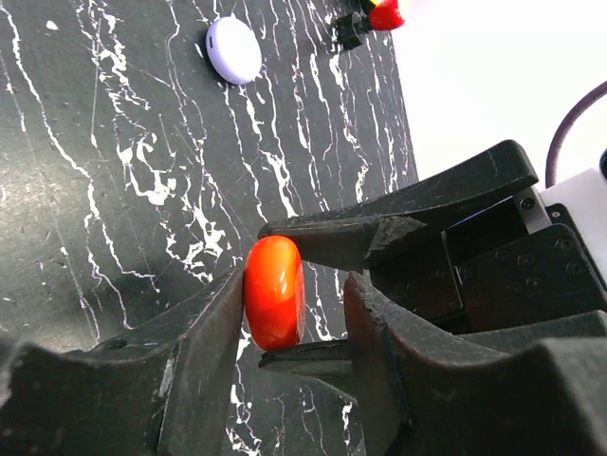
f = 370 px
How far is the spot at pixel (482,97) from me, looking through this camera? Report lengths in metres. 0.615m
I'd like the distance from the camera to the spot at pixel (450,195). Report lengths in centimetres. 16.4cm
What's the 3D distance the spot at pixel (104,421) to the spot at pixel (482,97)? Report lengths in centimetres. 70.2cm
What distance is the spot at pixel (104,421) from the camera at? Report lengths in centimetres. 5.1cm
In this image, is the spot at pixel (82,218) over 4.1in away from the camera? Yes
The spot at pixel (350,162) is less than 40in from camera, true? Yes
